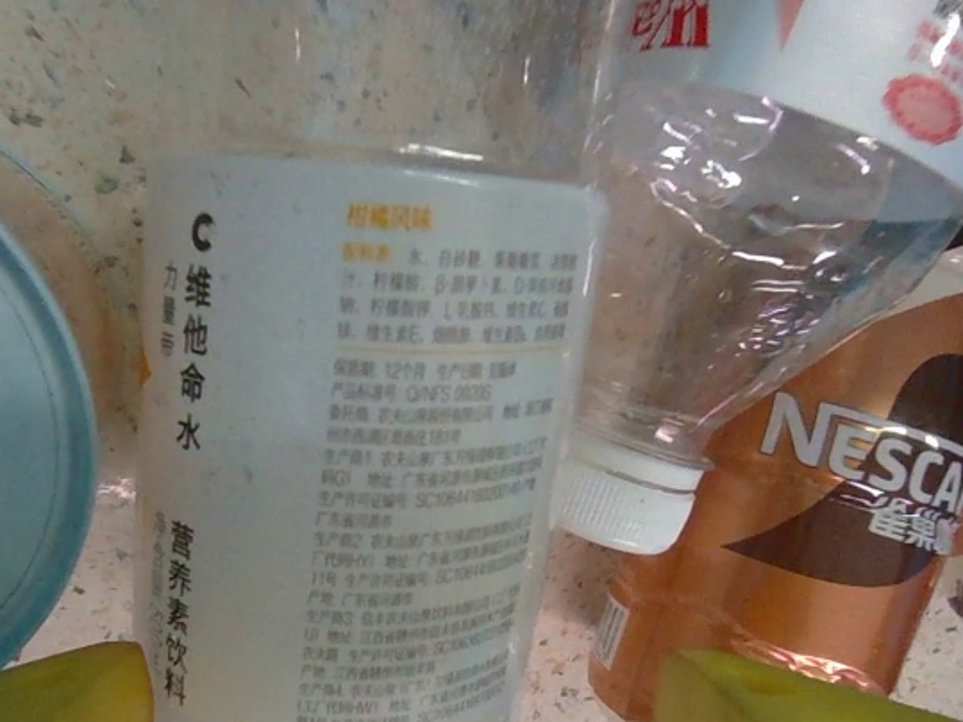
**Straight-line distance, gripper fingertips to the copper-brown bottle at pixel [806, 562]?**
approximately 8.3 cm

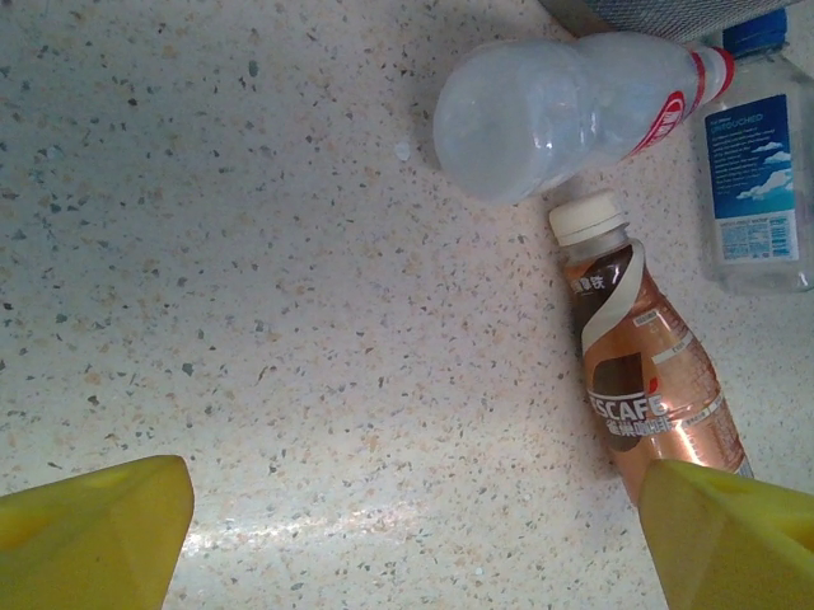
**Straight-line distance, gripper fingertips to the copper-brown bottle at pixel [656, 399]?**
approximately 16.6 cm

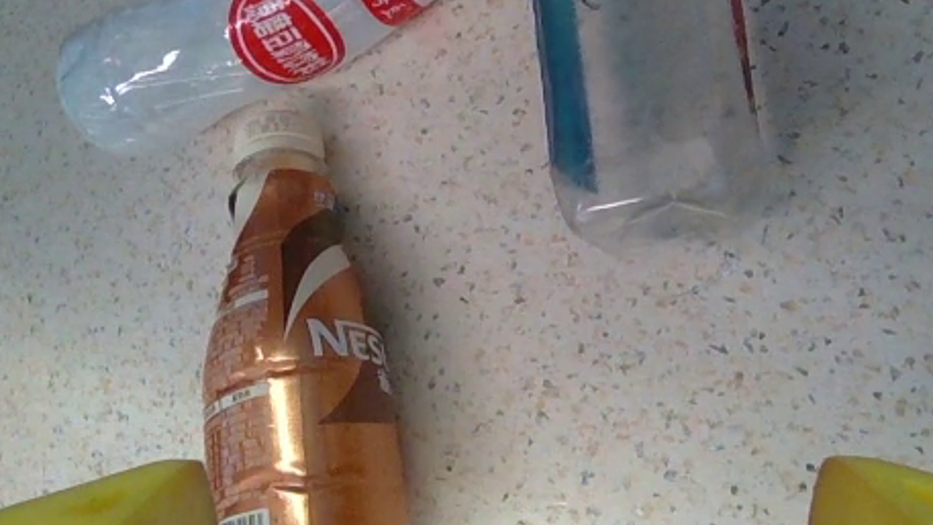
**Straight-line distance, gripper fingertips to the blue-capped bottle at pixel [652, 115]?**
approximately 11.6 cm

